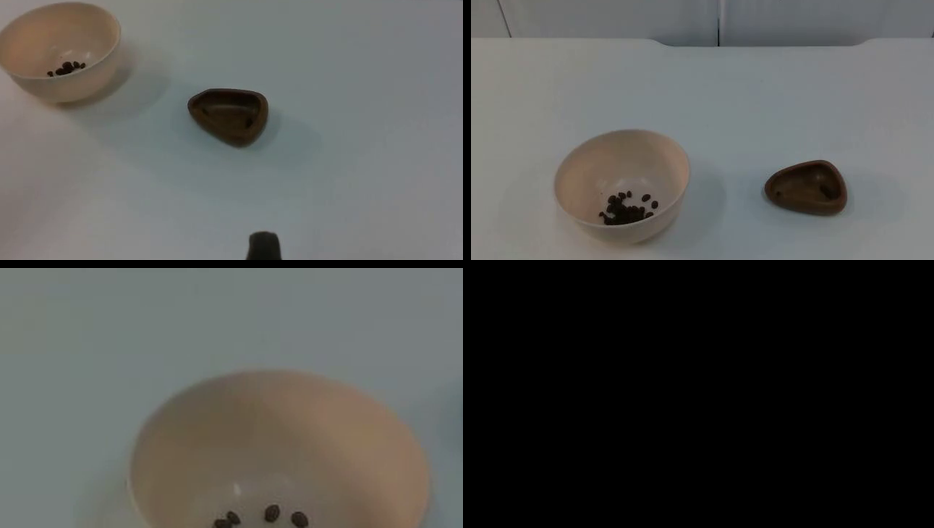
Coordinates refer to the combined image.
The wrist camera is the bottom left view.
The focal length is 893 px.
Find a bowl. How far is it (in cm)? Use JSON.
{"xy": [284, 429], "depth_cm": 50.2}
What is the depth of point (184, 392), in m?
0.481
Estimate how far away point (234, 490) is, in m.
0.516
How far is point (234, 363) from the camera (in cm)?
59.9
